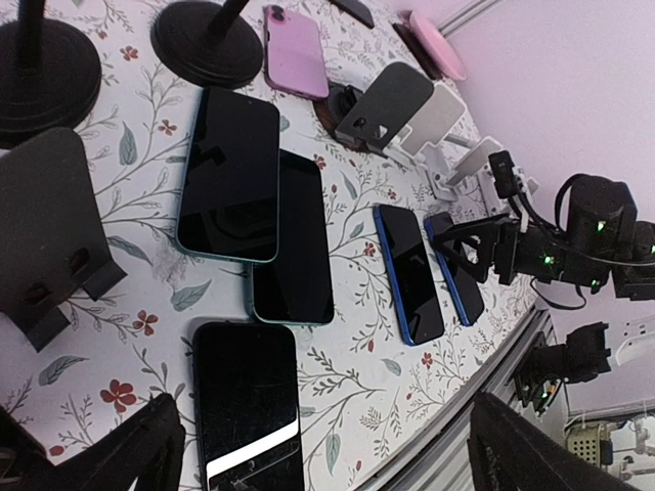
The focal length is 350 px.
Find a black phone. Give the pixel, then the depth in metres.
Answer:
(246, 399), 0.198 metres

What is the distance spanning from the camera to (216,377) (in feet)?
0.63

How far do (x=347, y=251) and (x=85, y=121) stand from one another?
237 millimetres

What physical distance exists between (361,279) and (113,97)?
25.4cm

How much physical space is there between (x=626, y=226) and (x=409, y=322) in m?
0.24

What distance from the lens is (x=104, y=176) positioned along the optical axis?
0.625ft

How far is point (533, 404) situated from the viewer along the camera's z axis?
1.605ft

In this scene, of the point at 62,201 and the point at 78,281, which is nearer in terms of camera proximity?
the point at 62,201

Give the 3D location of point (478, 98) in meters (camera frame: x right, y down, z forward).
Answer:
(0.374, -0.345, 0.745)

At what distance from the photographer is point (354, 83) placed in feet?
1.37

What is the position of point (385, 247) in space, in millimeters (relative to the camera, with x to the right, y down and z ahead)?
(60, 6, 341)

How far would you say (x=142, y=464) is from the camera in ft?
0.22

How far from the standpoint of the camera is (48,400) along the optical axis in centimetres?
13.1

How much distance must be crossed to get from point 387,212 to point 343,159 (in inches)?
2.81

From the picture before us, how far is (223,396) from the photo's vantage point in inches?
7.49

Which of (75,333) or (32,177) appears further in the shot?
(75,333)

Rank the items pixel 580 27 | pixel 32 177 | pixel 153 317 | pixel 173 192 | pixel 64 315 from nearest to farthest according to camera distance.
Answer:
1. pixel 32 177
2. pixel 64 315
3. pixel 153 317
4. pixel 173 192
5. pixel 580 27

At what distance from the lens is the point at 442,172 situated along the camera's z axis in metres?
0.50
